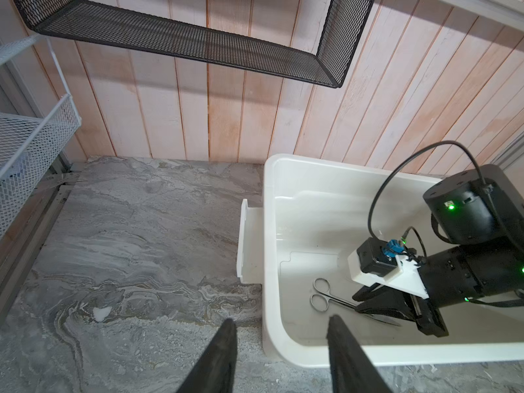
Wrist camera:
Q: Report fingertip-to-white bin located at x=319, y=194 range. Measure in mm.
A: 281
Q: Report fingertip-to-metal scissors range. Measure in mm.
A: 308
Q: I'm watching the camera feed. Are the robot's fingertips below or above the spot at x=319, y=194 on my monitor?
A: below
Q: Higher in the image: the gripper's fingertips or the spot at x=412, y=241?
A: the spot at x=412, y=241
